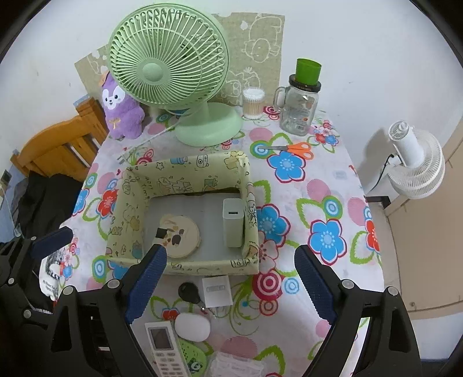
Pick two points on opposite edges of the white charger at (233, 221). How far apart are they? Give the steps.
Actual size ~ 7.2 cm
Opposite edges: (233, 198), (233, 246)
Size in pixels = 246 - 198 = 48 px
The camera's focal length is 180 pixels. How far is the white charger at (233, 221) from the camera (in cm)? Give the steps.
Distance from the camera = focal length * actual size / size in pixels = 180 * 7.2 / 48 = 27.0 cm
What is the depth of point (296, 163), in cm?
36.1
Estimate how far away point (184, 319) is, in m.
0.215
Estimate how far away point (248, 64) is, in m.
0.367
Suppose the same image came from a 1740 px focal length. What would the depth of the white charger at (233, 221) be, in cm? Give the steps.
Distance from the camera = focal length * actual size / size in pixels = 1740 * 7.2 / 48 = 261.0 cm
